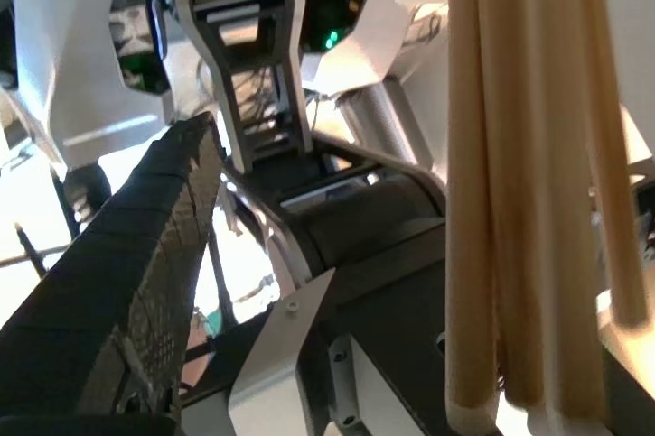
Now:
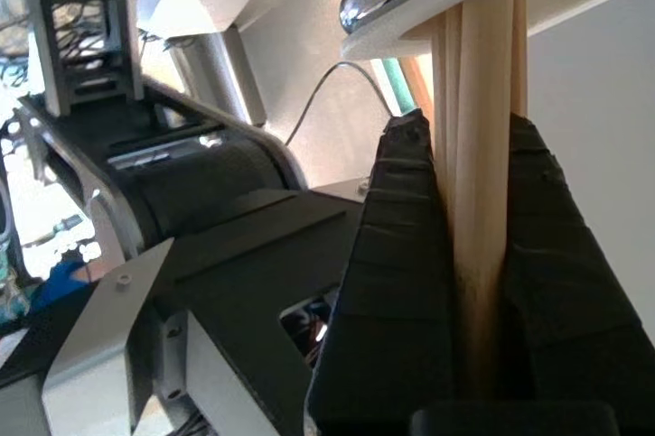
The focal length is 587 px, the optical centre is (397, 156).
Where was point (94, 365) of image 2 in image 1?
[270, 384]
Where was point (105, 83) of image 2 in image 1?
[280, 140]
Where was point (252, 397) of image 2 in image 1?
[412, 418]
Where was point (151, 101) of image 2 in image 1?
[319, 152]
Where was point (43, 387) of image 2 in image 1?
[229, 403]
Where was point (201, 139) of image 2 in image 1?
[361, 179]
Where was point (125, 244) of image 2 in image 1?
[295, 277]
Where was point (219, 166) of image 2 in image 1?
[377, 201]
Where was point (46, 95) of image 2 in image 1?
[233, 156]
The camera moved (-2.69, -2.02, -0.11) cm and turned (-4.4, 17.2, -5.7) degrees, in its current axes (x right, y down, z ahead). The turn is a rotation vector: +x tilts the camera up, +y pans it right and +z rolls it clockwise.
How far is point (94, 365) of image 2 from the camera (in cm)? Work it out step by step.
Match in image 1: (270, 384)
Lens distortion: small
Without the rotation = (270, 384) rotated by (4.4, -17.2, 5.7) degrees = (50, 334)
Parallax in x = 50 - 94 = -44 px
Pixels from centre = 50 - 397 = -347 px
Depth = (focal length * move right - pixels from centre * move ahead) / parallax = (587 * (-2.69) - (-347) * (-0.11)) / (-44) = (-1579.03 - 38.17) / (-44) = -1617.2 / (-44) = 36.8 cm
